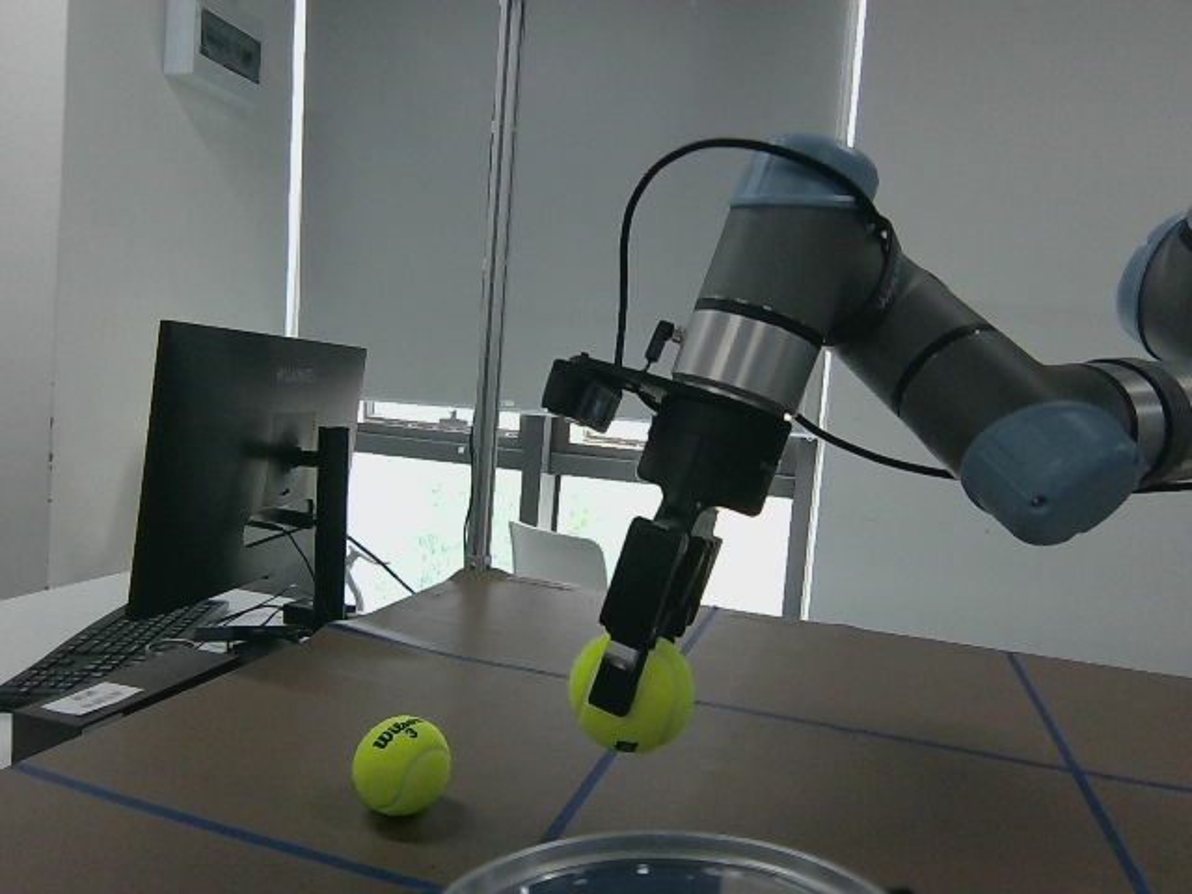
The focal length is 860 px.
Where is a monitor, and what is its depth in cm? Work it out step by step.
Position in the image: (254, 410)
Opposite edges: (237, 588), (266, 334)
Size in pixels = √((266 − 237)² + (588 − 334)²) = 256 px
Physical size ≈ 31.3 cm
Depth = focal length × physical size ÷ size in pixels = 860 × 31.3 ÷ 256 = 105.1 cm
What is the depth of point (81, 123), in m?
2.052
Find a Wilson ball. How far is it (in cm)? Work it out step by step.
Position in the image: (403, 755)
Opposite edges: (401, 716), (401, 814)
Size in pixels = 814 − 716 = 98 px
Physical size ≈ 6.5 cm
Depth = focal length × physical size ÷ size in pixels = 860 × 6.5 ÷ 98 = 57.0 cm
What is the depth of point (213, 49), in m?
2.380
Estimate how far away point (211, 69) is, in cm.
238.1
